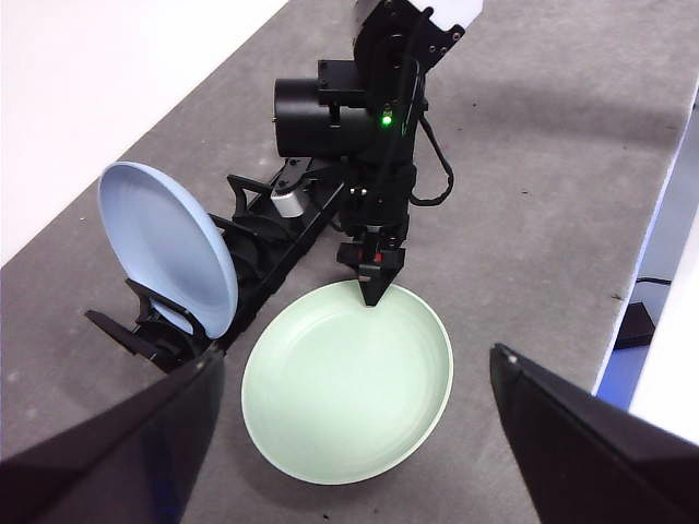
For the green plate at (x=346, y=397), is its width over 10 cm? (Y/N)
Y.
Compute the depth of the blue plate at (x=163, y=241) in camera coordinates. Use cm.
Around 53.6 cm.
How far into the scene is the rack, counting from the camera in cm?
Around 55.8 cm.
